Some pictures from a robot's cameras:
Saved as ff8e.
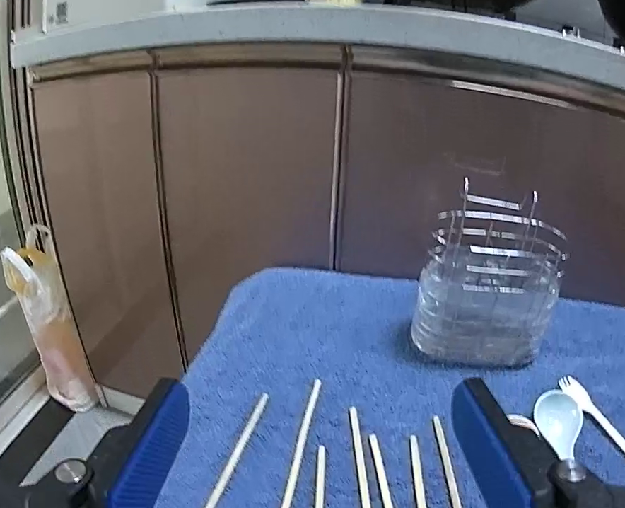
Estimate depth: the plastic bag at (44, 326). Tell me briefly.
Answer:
The plastic bag at (44, 326) sits about 0.782 m away.
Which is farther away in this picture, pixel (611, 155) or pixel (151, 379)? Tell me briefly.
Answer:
My answer is pixel (151, 379).
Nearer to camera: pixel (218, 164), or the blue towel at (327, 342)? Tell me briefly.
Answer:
The blue towel at (327, 342), I think.
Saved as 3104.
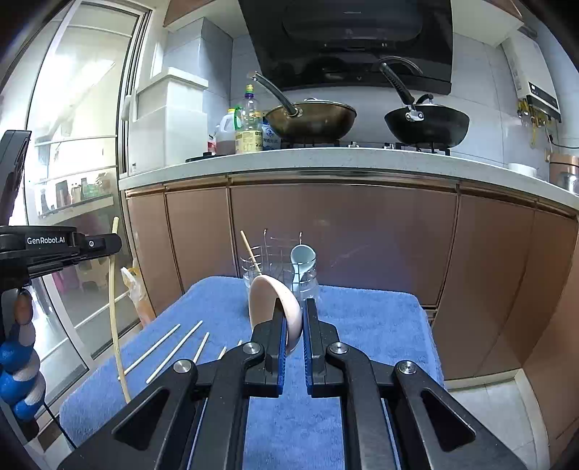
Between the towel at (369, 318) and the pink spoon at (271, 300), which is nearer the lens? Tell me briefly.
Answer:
The pink spoon is the nearer one.
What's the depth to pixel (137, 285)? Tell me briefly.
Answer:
Roughly 0.826 m.
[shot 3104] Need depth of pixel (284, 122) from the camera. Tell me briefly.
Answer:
Pixel (284, 122) sits about 0.649 m away.
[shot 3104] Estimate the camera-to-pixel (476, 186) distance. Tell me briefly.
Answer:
Pixel (476, 186) sits about 0.376 m away.
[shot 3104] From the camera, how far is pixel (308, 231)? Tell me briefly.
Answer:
0.533 m, roughly.
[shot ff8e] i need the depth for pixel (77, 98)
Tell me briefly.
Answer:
Estimated at 0.565 m.
